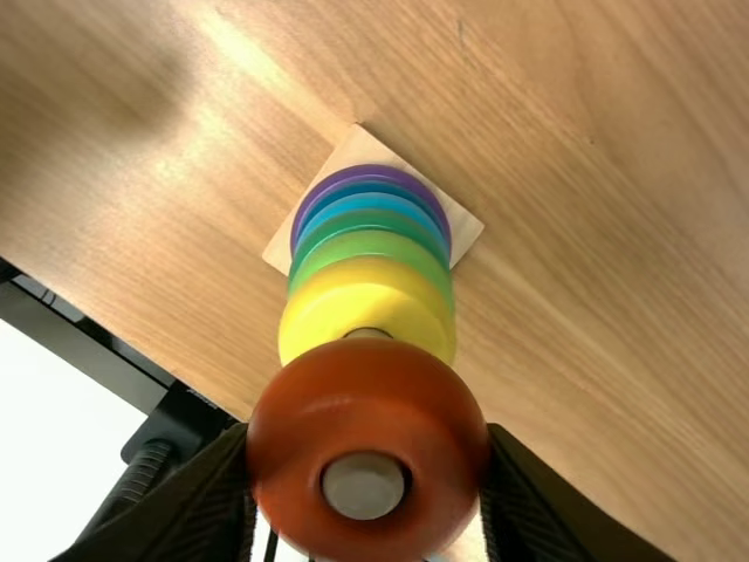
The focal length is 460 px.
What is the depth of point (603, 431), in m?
0.296
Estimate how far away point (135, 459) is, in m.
0.284
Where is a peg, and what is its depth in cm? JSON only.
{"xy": [364, 486], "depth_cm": 7.4}
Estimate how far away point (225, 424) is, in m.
0.314
